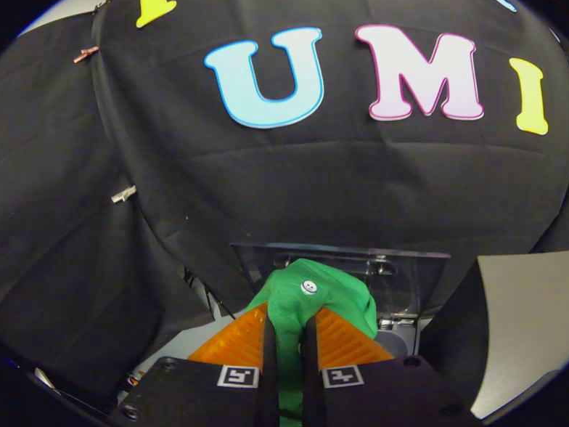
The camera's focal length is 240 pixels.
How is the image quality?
Slightly soft and grainy

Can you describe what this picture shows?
A gripper with orange fingers holds a piece of green cloth in front of a black fabric backdrop decorated with colorful letters.

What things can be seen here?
There is a green cloth, a gripper with orange fingers and black-and-white markers, black fabric, colorful letters, clips, a clear plastic piece and a black and pale object on the right.

Looking at this photo, would you say the spot at pixel (259, 348) is nearer to the camera than the point at (305, 300)? (Y/N)
Y

